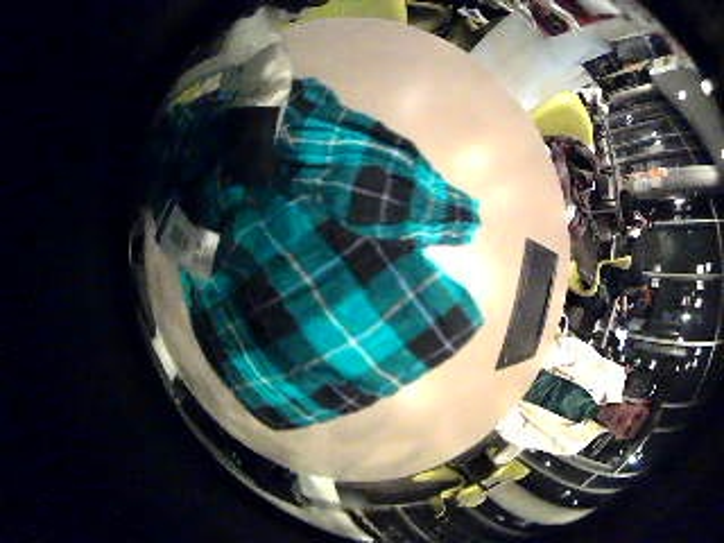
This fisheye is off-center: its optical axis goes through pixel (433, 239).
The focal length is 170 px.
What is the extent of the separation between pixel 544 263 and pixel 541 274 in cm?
2.2

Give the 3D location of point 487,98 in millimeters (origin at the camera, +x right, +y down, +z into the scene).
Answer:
(93, -247, 236)

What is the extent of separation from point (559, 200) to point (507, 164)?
0.200 meters

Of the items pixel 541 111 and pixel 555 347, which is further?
pixel 555 347

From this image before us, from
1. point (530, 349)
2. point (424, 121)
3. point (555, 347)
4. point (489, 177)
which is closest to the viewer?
point (424, 121)

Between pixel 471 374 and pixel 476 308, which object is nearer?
pixel 476 308

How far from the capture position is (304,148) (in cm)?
7.7

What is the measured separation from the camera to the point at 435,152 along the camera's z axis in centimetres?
18.6

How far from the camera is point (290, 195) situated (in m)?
0.075

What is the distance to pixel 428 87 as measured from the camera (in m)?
0.183

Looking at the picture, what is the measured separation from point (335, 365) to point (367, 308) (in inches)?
1.66

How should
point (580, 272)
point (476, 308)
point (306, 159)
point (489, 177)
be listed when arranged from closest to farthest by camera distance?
point (306, 159)
point (476, 308)
point (489, 177)
point (580, 272)

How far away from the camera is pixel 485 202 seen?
0.219 metres

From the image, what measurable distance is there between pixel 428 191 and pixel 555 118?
611 millimetres

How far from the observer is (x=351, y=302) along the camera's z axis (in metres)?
0.084

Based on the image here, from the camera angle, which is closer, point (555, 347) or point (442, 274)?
point (442, 274)

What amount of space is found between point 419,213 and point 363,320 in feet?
0.273

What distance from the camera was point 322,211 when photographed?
8.4 cm

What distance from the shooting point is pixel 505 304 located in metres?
0.238

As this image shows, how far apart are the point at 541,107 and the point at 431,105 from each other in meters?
0.442

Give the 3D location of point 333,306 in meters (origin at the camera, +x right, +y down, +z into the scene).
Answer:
(-0.054, 0.036, 0.079)

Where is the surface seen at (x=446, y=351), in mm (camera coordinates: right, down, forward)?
(8, 77, 102)

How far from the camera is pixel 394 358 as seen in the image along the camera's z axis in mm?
90
